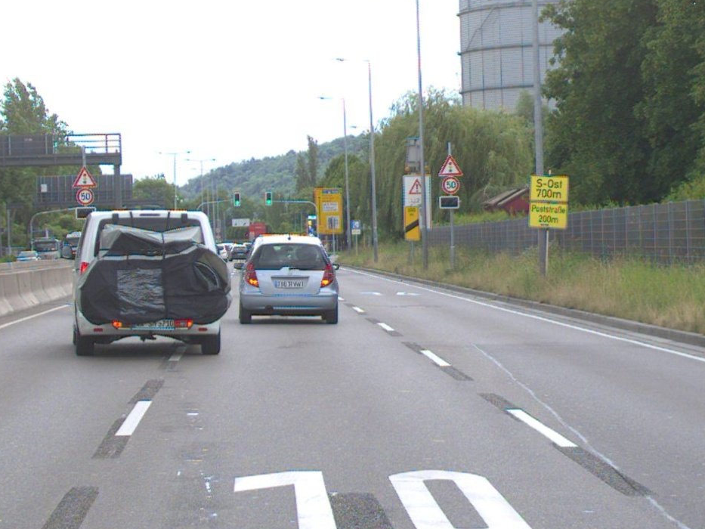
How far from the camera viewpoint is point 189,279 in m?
30.9

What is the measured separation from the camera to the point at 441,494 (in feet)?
50.3

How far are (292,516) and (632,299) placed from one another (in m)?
32.1

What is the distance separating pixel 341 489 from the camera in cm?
1563

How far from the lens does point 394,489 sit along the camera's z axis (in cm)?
1565

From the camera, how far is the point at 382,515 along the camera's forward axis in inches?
556

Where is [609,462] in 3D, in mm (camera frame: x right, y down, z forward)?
(1734, 1326, 17485)

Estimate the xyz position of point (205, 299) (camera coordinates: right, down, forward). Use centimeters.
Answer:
(-176, 42, 3104)

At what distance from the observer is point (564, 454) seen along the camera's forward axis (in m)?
18.0

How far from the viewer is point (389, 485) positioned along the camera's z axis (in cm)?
1590

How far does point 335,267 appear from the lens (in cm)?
4512

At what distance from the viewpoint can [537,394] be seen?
82.2 ft

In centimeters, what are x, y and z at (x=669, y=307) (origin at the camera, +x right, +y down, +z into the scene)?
(507, 69, 4139)
